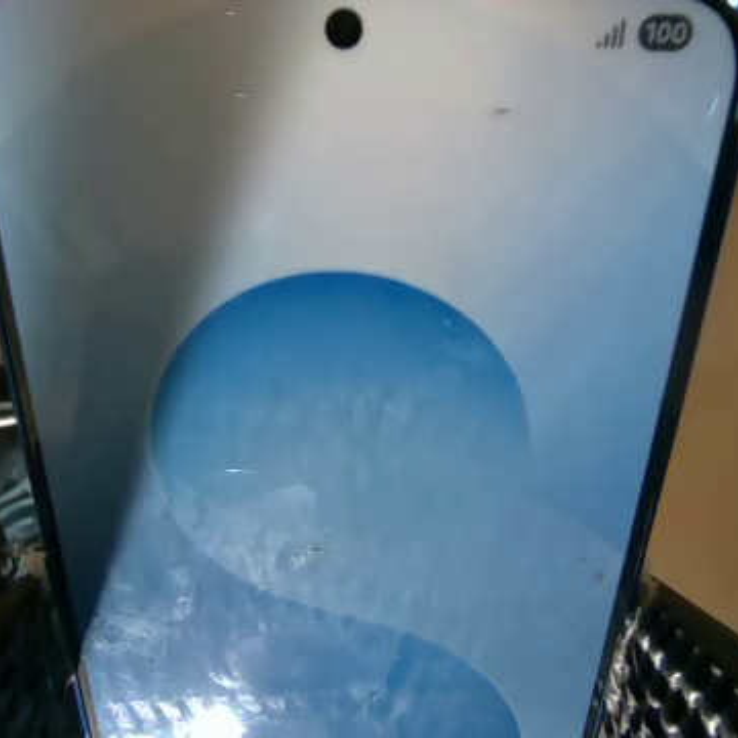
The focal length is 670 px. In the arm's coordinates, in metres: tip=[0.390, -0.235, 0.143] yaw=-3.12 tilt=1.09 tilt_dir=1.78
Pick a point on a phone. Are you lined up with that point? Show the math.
Phone: pixel (341, 411)
Going straight down, the gripper lands at: (339, 605)
Gap right in the image: about 0.010 m
Gap up in the image: about 0.024 m
Image right, in the arm's axes = (cos(yaw), sin(yaw)) = (cos(-3.12), sin(-3.12)) = (-1.000, -0.022)
Image up, in the arm's axes = (-sin(yaw), cos(yaw)) = (0.022, -1.000)
Move = gap right * image right + gap up * image up = 0.010 * (-1.000, -0.022) + 0.024 * (0.022, -1.000) = (-0.009, -0.024) m
New position = tip + move = (0.390, -0.235) + (-0.009, -0.024) = (0.381, -0.259) m
Length of the move = sqrt((-0.009)^2 + (-0.024)^2) = 0.026 m
Lined up (within 0.02 m)? 0.026 >= 0.02, so no
